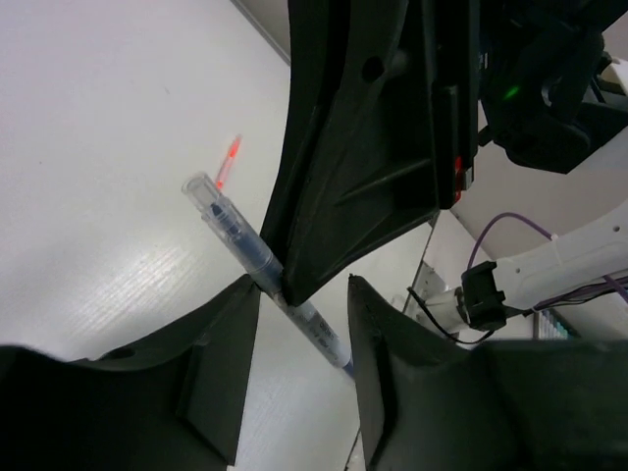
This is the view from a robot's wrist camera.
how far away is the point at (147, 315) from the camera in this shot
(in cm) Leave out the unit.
38
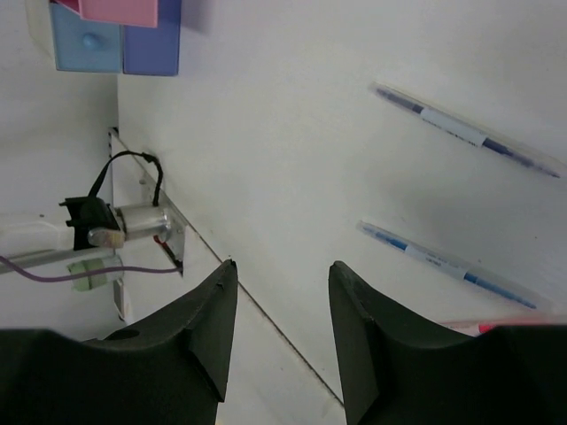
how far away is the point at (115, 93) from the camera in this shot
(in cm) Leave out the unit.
84
